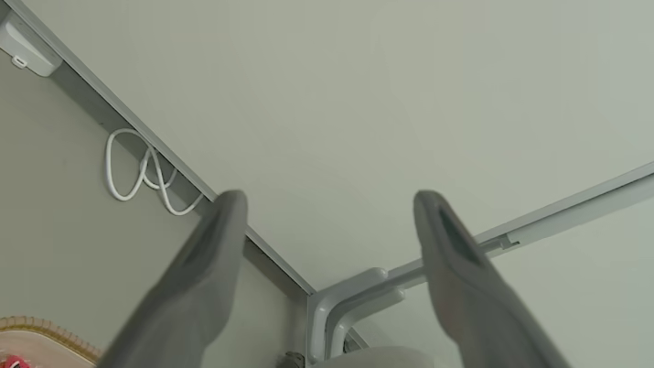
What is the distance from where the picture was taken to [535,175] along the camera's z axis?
776 millimetres

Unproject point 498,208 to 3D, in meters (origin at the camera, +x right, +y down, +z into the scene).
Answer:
(0.325, 0.046, 0.825)

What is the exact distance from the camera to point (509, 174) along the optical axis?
0.78m

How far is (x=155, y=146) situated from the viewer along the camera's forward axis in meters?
0.79

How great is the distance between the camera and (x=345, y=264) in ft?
3.08

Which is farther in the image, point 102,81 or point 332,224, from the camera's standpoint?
point 332,224

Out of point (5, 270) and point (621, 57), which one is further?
point (621, 57)

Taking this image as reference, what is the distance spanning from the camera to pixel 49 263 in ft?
1.96

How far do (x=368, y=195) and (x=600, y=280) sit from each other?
1.767 feet

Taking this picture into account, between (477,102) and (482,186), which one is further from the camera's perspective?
(482,186)

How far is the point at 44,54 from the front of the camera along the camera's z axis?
0.70 metres

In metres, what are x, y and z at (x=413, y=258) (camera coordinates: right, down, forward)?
(0.182, 0.155, 0.922)

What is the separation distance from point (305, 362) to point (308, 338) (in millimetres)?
50

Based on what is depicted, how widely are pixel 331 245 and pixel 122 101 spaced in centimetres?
46.5

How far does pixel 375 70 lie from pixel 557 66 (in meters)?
0.28

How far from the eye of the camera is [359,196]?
0.83 metres

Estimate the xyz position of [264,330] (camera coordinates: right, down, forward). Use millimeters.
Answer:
(-124, 299, 915)

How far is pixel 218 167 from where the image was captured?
0.80 m

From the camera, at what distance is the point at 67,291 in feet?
1.98

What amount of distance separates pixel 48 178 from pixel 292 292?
1.901ft

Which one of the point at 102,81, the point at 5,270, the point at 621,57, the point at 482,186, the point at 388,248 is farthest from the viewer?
the point at 388,248

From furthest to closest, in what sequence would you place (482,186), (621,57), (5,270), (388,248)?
(388,248), (482,186), (621,57), (5,270)

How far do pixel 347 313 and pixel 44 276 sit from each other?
619 mm
